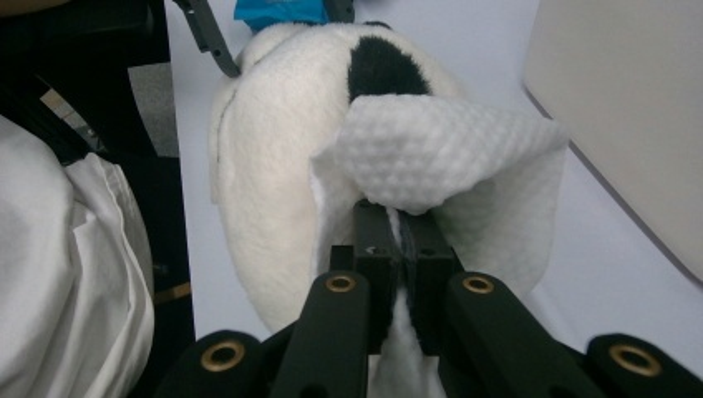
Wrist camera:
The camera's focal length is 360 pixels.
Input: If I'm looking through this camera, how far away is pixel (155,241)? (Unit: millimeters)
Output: 391 mm.
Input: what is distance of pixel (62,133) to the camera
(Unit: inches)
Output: 50.1 in.
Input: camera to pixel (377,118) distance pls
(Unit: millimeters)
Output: 92 mm.
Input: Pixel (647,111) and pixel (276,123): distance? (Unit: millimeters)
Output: 218 mm.
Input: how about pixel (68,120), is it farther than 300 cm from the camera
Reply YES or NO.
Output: NO.
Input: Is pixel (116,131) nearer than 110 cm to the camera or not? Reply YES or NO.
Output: YES.
